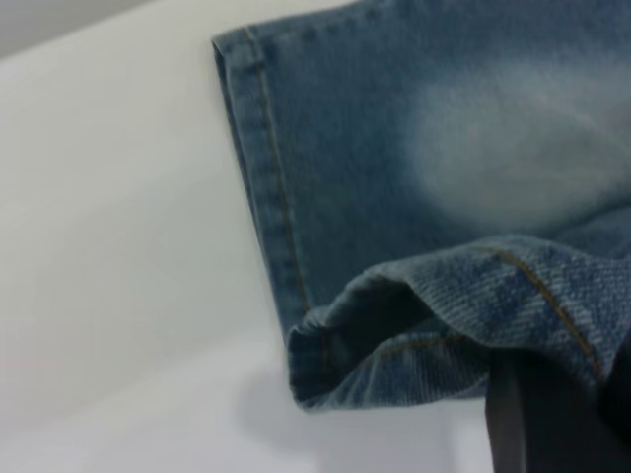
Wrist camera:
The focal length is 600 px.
1. Is pixel x=54, y=95 less than 19 centimeters away from where the picture was taken? (yes/no)
No
2. Does pixel x=95, y=425 sit beyond the 20 centimeters mark from the camera? (yes/no)
Yes
3. I want to know how far pixel x=31, y=322 is from the camera. (Unit: centimeters) Tell me briefly.
Roughly 29.7 centimeters.
4. How far from pixel x=199, y=246 is pixel x=162, y=165 in centimeters? Tell me briefly.
Around 5.2 centimeters.
5. Range to pixel x=54, y=360 in centimeters? Tell me briefly.
Its depth is about 29.1 centimeters.
6. is pixel x=199, y=246 closer than 70 centimeters to the camera
(yes/no)
Yes
